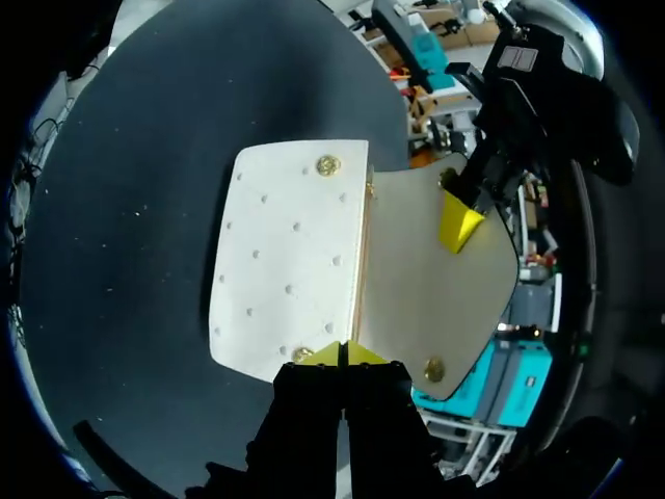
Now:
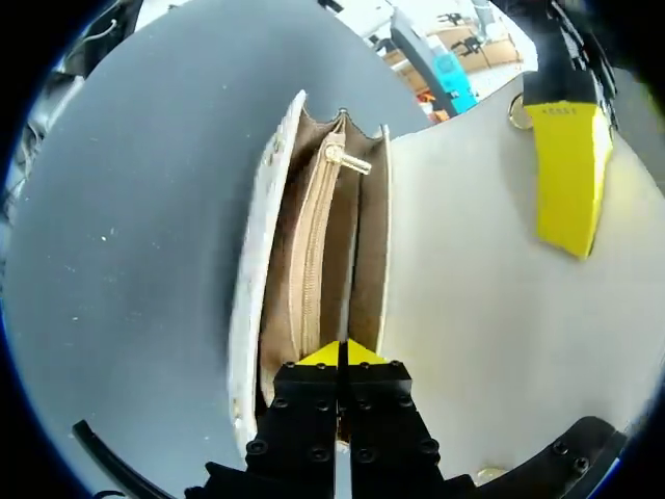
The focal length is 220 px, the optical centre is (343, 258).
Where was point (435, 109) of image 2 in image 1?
[411, 85]
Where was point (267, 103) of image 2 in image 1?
[265, 93]
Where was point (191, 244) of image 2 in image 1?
[214, 212]
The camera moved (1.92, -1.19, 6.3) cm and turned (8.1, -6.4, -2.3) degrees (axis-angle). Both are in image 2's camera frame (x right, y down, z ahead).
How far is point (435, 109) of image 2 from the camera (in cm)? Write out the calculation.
Match in image 1: (411, 85)
Lens distortion: too large to triangulate
Depth ≈ 107.3 cm
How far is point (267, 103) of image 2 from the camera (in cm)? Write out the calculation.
Match in image 1: (265, 93)
Lens distortion: too large to triangulate
Depth ≈ 20.2 cm
